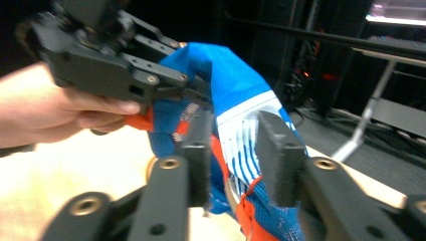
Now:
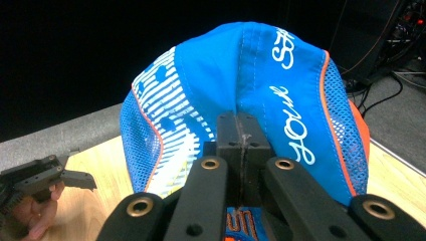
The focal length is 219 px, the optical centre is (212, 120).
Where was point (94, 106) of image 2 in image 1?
hidden
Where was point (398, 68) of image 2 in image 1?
[298, 105]
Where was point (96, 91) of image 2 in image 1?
hidden
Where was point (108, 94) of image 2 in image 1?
hidden
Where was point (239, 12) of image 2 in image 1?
hidden
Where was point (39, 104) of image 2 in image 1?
out of view
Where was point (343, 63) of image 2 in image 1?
hidden
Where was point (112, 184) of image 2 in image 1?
[83, 152]
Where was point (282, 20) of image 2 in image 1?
hidden
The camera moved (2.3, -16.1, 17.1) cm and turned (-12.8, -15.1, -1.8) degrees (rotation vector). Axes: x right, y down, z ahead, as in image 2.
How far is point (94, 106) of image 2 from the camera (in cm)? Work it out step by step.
In image 1: hidden, so can't triangulate
Depth by eye ~ 113.3 cm
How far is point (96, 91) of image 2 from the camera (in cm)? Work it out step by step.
In image 1: hidden, so can't triangulate
Depth by eye ~ 108.1 cm
